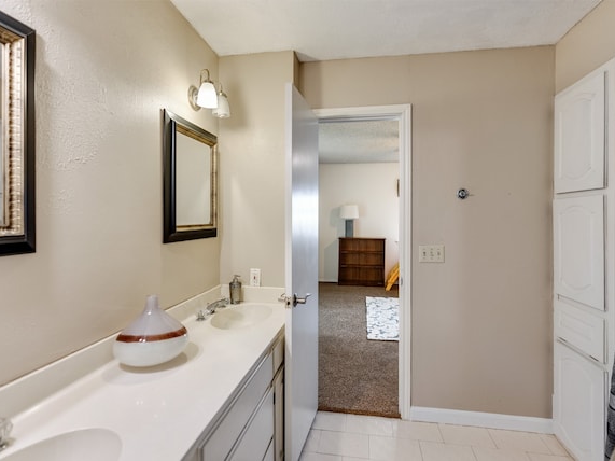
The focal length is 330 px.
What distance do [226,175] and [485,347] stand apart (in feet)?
6.54

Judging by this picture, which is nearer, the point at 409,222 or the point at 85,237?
the point at 85,237

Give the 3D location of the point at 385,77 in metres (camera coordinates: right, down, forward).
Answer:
(0.51, -1.01, 2.19)

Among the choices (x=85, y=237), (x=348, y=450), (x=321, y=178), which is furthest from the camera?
(x=321, y=178)

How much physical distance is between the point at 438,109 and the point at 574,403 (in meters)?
1.85

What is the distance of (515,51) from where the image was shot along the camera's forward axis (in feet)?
6.70

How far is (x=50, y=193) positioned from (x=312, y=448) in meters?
1.82

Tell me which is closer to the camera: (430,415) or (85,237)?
(85,237)

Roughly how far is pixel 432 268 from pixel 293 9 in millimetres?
1690

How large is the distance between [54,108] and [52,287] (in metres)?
0.56

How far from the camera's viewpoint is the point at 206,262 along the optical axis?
2030 mm

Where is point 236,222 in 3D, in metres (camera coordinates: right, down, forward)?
(-0.46, -0.05, 2.19)

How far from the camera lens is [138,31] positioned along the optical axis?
144cm

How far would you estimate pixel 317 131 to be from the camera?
2.20 meters

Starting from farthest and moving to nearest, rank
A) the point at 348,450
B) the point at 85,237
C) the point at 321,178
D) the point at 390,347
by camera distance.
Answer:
the point at 321,178, the point at 390,347, the point at 348,450, the point at 85,237

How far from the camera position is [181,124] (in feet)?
5.68

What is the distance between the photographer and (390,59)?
2178mm

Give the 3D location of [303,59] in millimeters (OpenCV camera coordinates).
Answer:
(-27, -1149, 2251)

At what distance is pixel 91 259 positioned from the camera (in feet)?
3.97

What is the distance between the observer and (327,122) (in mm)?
2339

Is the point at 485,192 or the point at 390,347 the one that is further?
the point at 390,347

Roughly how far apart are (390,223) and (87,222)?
5.60 m

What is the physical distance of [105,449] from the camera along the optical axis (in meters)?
0.85
